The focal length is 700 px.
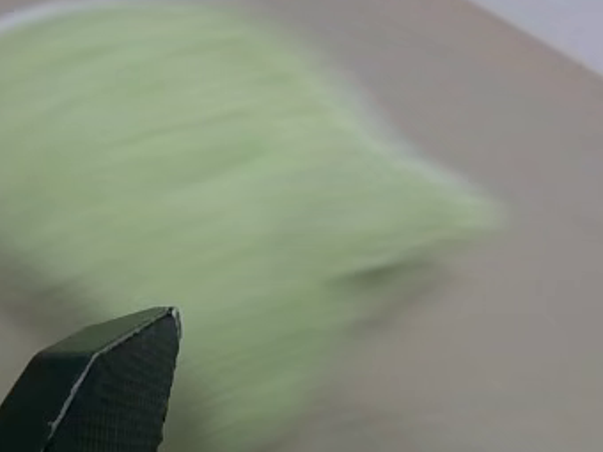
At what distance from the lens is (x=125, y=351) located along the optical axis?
0.286 ft

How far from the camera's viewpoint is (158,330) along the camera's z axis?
0.100m

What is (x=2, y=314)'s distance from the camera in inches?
6.68

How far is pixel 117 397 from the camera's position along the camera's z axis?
8.3cm

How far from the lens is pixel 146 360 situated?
3.74 inches
